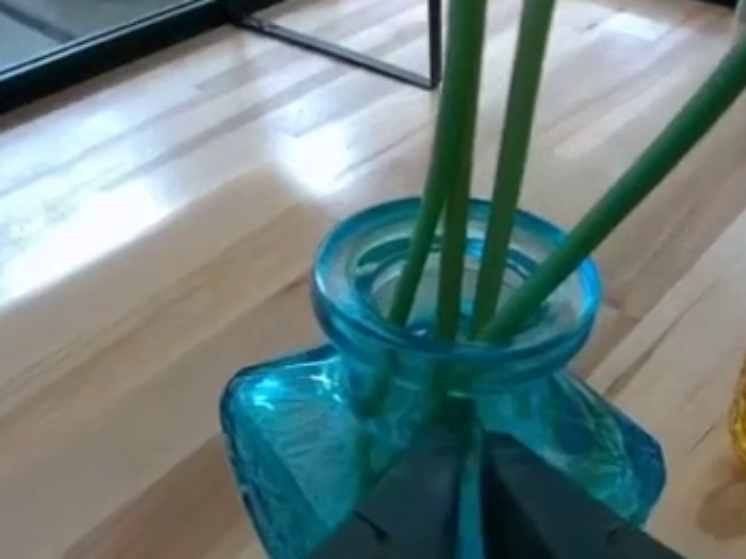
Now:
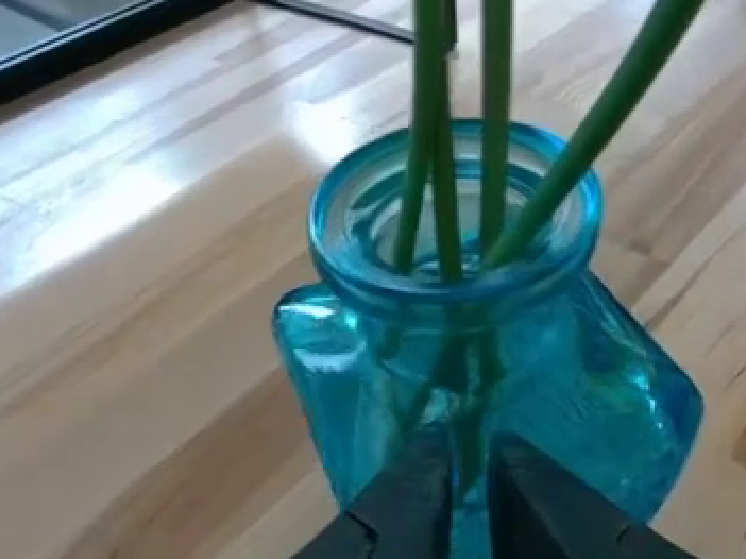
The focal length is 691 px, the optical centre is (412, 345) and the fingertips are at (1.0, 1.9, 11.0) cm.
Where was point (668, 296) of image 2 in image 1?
[638, 352]
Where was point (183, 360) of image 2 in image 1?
[151, 400]
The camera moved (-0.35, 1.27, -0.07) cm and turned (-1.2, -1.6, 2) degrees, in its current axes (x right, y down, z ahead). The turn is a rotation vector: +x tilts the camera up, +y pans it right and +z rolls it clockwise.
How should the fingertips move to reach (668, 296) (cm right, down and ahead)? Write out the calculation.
Same point in image 1: (638, 352)
Lens distortion: small
Corrected for the turn = (638, 352) rotated by (1.2, 1.6, -2) degrees = (659, 329)
Shift in y = 329 − 296 = 33 px
Pixels from centre = 329 − 345 = -16 px
Depth = (focal length × move down − pixels from centre × move ahead) ÷ shift = (691 × 1.27 − (-16) × (-0.07)) ÷ 33 = (877.57 − 1.12) ÷ 33 = 876.45 ÷ 33 = 26.6 cm
Right of the camera = (x − centre x) × depth ÷ focal length = (668 − 412) × 26.6 ÷ 691 = 9.9 cm
Down from the camera = (y − centre y) × depth ÷ focal length = (296 − 345) × 26.6 ÷ 691 = -1.9 cm
From the fingertips = (right, down, depth) − fingertips = (9.9, -1.9, 26.6) − (1.0, 1.9, 11.0) = (8.9, -3.8, 15.6) cm
Would closing now pinch that exact spot? no
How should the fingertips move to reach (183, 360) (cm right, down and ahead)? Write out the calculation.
Same point in image 1: (151, 400)
Lens distortion: small
Corrected for the turn = (151, 400) rotated by (1.2, 1.6, -2) degrees = (175, 394)
Shift in y = 394 − 360 = 34 px
Pixels from centre = 394 − 345 = 49 px
Depth = (focal length × move down − pixels from centre × move ahead) ÷ shift = (691 × 1.27 − 49 × (-0.07)) ÷ 34 = (877.57 − (-3.43)) ÷ 34 = 881 ÷ 34 = 25.9 cm
Right of the camera = (x − centre x) × depth ÷ focal length = (183 − 412) × 25.9 ÷ 691 = -8.6 cm
Down from the camera = (y − centre y) × depth ÷ focal length = (360 − 345) × 25.9 ÷ 691 = 0.6 cm
From the fingertips = (right, down, depth) − fingertips = (-8.6, 0.6, 25.9) − (1.0, 1.9, 11.0) = (-9.6, -1.3, 14.9) cm
Would closing now pinch that exact spot? no
